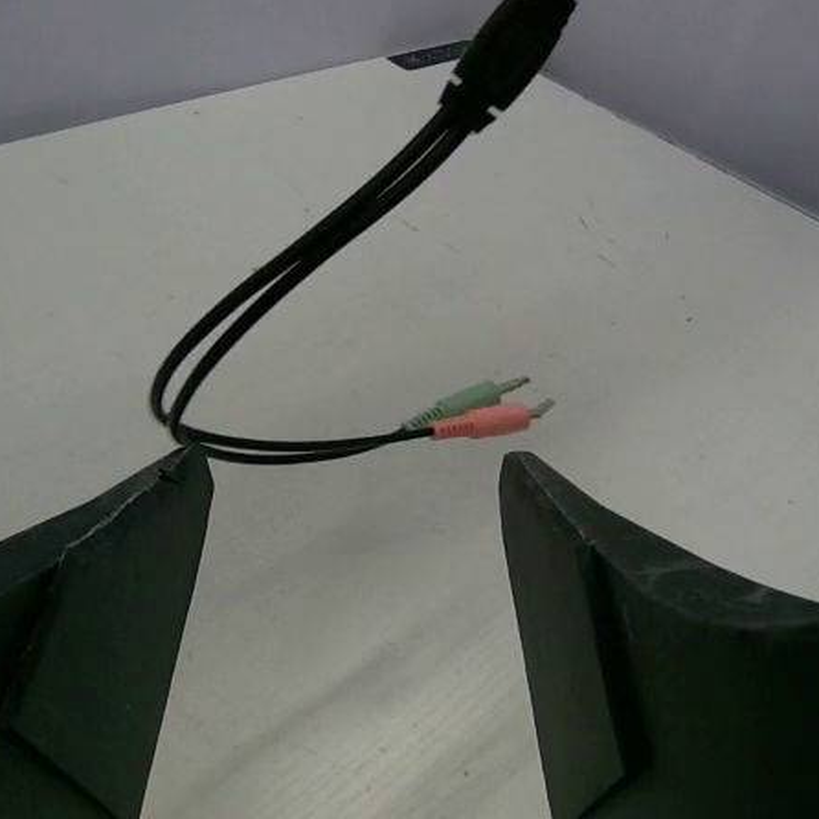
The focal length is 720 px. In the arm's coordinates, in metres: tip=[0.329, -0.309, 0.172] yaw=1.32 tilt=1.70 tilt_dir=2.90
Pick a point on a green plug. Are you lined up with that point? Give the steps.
Green plug: pixel (459, 395)
Spot straight below the gripper: (318, 749)
Gap right in the image ≈ 0.063 m
Gap up in the image ≈ 0.179 m
Image right, in the arm's axes = (cos(yaw), sin(yaw)) = (cos(1.32), sin(1.32)) = (0.248, 0.969)
Image up, in the arm's axes = (-sin(yaw), cos(yaw)) = (-0.969, 0.248)
Move = gap right × image right + gap up × image up = 0.063 × (0.248, 0.969) + 0.179 × (-0.969, 0.248) = (-0.158, 0.105) m
Target = tip + move = (0.329, -0.309) + (-0.158, 0.105) = (0.171, -0.204) m
Length of the move = √((-0.158)² + 0.105²) = 0.190 m
Lined up (within 0.02 m)? 0.190 ≥ 0.02, so no
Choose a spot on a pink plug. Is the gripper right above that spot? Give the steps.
Pink plug: pixel (487, 423)
Spot straight below the gripper: (318, 749)
Gap right in the image ≈ 0.076 m
Gap up in the image ≈ 0.160 m
Image right, in the arm's axes = (cos(yaw), sin(yaw)) = (cos(1.32), sin(1.32)) = (0.248, 0.969)
Image up, in the arm's axes = (-sin(yaw), cos(yaw)) = (-0.969, 0.248)
Move = gap right × image right + gap up × image up = 0.076 × (0.248, 0.969) + 0.160 × (-0.969, 0.248) = (-0.136, 0.113) m
Target = tip + move = (0.329, -0.309) + (-0.136, 0.113) = (0.193, -0.196) m
Length of the move = √((-0.136)² + 0.113²) = 0.177 m
Lined up (within 0.02 m)? 0.177 ≥ 0.02, so no
